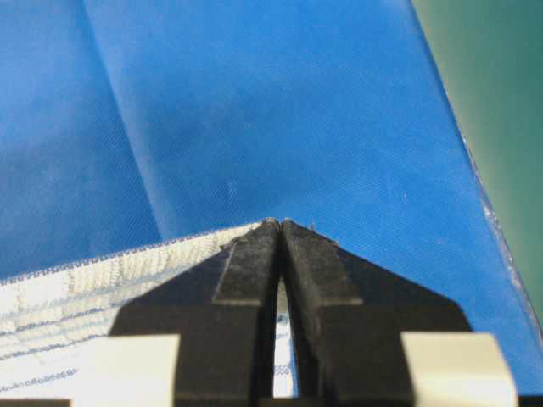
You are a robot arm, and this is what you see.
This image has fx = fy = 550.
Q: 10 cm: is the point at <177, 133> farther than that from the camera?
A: Yes.
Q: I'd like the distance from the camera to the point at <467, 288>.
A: From the viewpoint of this photo, the point at <467, 288> is 28.9 cm away.
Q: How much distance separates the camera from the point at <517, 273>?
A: Relative to the camera, the point at <517, 273> sits at a depth of 29.8 cm.
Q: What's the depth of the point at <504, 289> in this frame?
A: The camera sees the point at <504, 289> at a depth of 29.4 cm.
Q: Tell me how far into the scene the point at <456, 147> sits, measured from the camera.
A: Seen from the camera, the point at <456, 147> lies at a depth of 30.6 cm.
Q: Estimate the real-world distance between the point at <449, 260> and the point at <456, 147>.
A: From the point at <449, 260> to the point at <456, 147> it is 6.4 cm.
